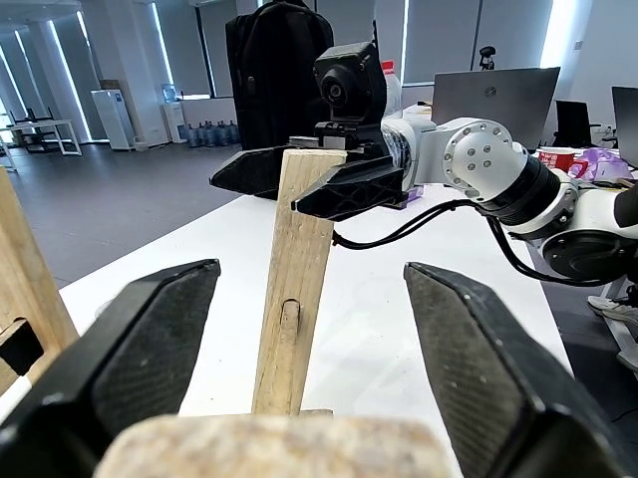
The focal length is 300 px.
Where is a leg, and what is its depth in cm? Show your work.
Position in the image: (302, 238)
Edge pixels: (268, 277), (321, 286)
Size in pixels = √((321 − 268)² + (286 − 277)²) = 54 px
True size ≈ 3.7 cm
Depth = focal length × true size / size in pixels = 300 × 3.7 / 54 = 20.6 cm
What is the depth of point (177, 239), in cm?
65.6
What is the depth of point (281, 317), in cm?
20.9
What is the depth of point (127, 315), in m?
0.061
